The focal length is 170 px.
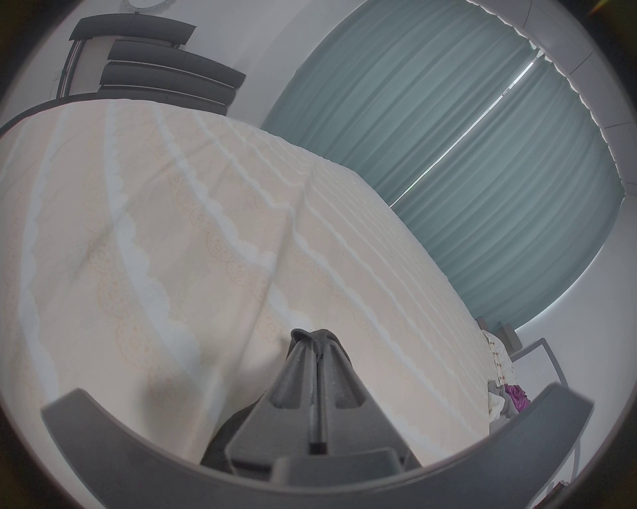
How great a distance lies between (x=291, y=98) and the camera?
1360 mm

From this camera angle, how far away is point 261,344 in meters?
0.092

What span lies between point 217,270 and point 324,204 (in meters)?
0.231

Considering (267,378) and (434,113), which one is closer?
(267,378)

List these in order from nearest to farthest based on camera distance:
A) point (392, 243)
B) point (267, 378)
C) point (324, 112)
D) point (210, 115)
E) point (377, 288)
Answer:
point (267, 378) < point (377, 288) < point (210, 115) < point (392, 243) < point (324, 112)

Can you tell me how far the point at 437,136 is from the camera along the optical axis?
0.945 m

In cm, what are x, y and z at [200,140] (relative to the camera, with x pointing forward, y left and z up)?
(18.0, 16.2, 15.8)

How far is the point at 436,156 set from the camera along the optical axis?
1.000 meters

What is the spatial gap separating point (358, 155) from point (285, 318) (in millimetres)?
1488

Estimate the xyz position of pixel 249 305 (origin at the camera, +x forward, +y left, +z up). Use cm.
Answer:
(10.3, 4.3, -3.2)

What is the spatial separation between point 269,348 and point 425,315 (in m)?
0.314

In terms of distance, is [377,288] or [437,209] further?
[437,209]

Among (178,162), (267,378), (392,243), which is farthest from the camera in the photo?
(392,243)

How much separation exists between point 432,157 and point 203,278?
148.9 cm

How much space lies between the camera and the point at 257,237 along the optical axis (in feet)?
0.472

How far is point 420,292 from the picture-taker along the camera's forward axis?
35.4cm

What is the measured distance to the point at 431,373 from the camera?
0.597 ft

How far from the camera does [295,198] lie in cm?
23.7

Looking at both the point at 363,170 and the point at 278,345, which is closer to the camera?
the point at 278,345

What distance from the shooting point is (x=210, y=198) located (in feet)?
0.442

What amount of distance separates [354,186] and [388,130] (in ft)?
2.981

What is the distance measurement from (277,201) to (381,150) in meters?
1.353

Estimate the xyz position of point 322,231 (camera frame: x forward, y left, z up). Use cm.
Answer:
(22.4, -0.6, 3.0)
